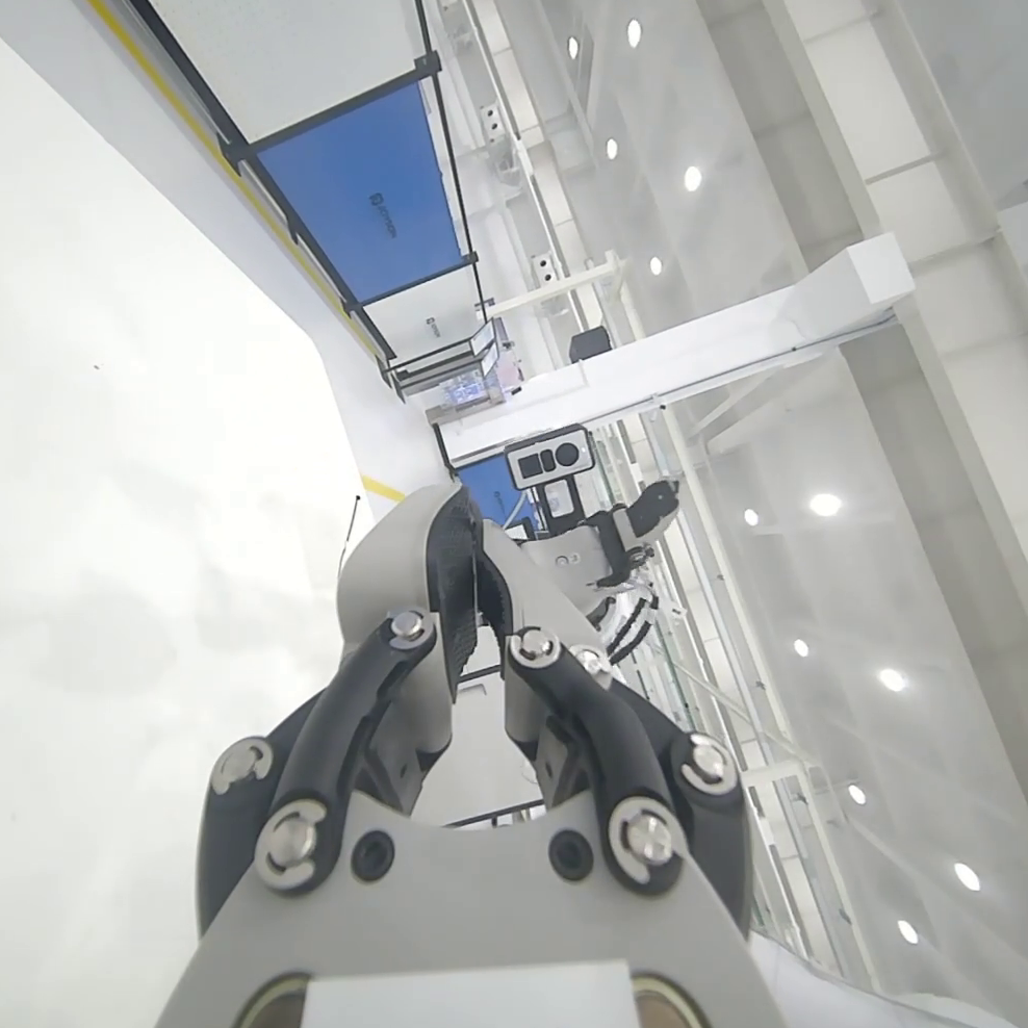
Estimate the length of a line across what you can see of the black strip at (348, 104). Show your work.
Actual size ≈ 84.4 cm
Edges: (249, 155), (439, 59)
Size in the image = √((439 − 249)² + (155 − 59)²) = 213 px
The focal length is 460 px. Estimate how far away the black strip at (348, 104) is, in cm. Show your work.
Distance = focal length × actual size / size in the image = 460 × 84.4 / 213 = 182.3 cm
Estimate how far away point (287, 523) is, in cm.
45.5
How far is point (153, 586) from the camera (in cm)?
27.0
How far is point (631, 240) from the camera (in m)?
4.335
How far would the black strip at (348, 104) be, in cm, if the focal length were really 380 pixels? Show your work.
Distance = focal length × actual size / size in the image = 380 × 84.4 / 213 = 150.6 cm
